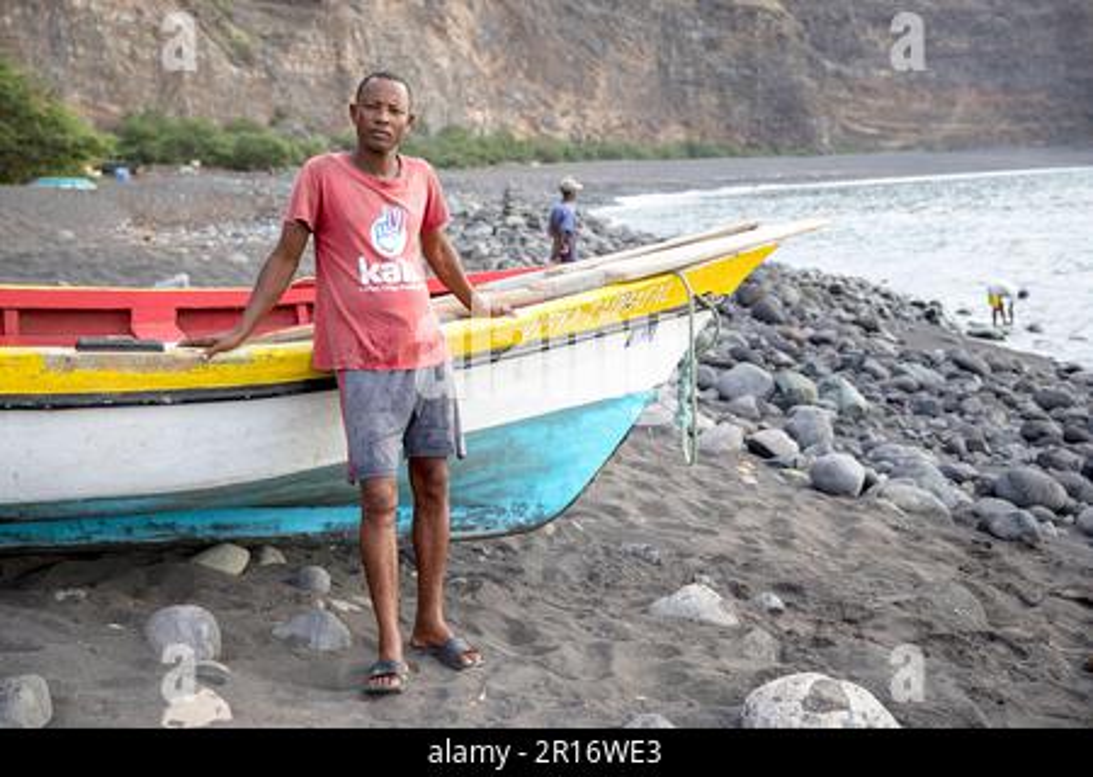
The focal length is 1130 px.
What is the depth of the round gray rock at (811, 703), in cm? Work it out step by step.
Opposite edges: (740, 719), (897, 720)
Actual size ≈ 38.1 cm
Size in the image = √((897 - 740)² + (720 - 719)²) = 157 px
Depth = focal length · actual size / size in the image = 1130 · 38.1 / 157 = 274.2 cm
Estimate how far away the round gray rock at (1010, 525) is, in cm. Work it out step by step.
Opposite edges: (985, 520), (1043, 533)
Actual size ≈ 25.2 cm
Size in the image = √((1043 - 985)² + (533 - 520)²) = 59 px
Depth = focal length · actual size / size in the image = 1130 · 25.2 / 59 = 482.6 cm
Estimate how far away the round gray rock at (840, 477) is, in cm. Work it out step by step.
Opposite edges: (808, 474), (866, 474)
Actual size ≈ 26.9 cm
Size in the image = 866 - 808 = 58 px
Depth = focal length · actual size / size in the image = 1130 · 26.9 / 58 = 524.1 cm
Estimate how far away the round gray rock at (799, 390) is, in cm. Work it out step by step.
Opposite edges: (776, 388), (818, 388)
Actual size ≈ 26.2 cm
Size in the image = 818 - 776 = 42 px
Depth = focal length · actual size / size in the image = 1130 · 26.2 / 42 = 704.9 cm
